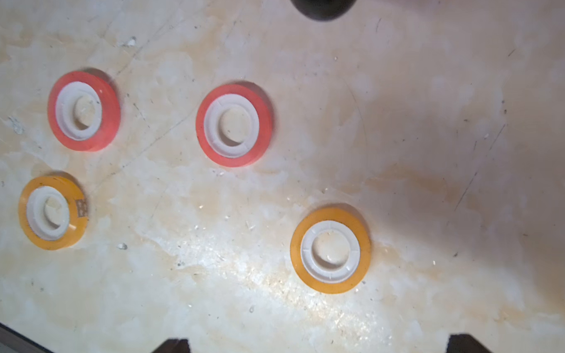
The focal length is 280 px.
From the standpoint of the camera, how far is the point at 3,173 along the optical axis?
0.258 meters

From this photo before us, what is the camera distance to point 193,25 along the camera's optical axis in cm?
21.5

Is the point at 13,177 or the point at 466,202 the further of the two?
the point at 13,177

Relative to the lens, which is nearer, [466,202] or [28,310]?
[466,202]

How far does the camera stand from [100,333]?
0.236m

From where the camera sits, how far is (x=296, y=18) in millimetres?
196

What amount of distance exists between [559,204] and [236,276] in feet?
0.711

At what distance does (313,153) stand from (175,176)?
0.104 m

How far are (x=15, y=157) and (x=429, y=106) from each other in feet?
1.049

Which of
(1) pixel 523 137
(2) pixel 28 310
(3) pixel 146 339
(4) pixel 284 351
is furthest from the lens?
(2) pixel 28 310

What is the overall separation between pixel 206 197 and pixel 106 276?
105mm

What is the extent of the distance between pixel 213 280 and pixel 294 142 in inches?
4.44

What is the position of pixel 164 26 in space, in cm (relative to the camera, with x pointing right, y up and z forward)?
(-8.2, 9.9, 22.1)

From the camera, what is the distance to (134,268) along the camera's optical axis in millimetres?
228

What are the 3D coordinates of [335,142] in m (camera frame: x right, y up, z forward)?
(0.037, 0.021, 0.188)

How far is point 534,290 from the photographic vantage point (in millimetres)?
155

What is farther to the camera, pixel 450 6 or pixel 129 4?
pixel 129 4

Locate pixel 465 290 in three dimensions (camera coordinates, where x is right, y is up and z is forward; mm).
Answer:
(120, -70, 165)

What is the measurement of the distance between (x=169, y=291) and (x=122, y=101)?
138 mm

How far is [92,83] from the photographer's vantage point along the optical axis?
0.228 meters

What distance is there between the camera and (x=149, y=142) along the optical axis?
0.224m

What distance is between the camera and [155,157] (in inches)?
8.77

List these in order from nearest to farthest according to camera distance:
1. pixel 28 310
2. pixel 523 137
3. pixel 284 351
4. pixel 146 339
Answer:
pixel 523 137 < pixel 284 351 < pixel 146 339 < pixel 28 310
